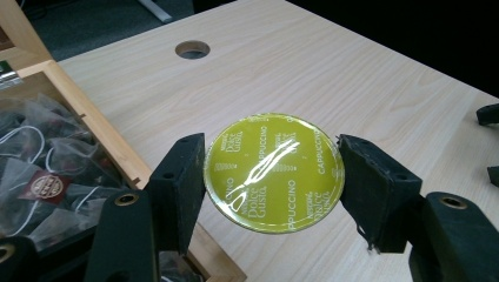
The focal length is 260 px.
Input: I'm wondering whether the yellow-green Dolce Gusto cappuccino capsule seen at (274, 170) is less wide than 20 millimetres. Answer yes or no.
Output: no
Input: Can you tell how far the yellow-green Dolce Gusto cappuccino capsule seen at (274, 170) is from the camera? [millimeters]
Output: 82 millimetres
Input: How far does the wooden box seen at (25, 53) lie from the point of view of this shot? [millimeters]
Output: 203 millimetres
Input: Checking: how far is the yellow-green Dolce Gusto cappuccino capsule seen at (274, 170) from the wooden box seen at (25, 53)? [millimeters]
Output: 237 millimetres
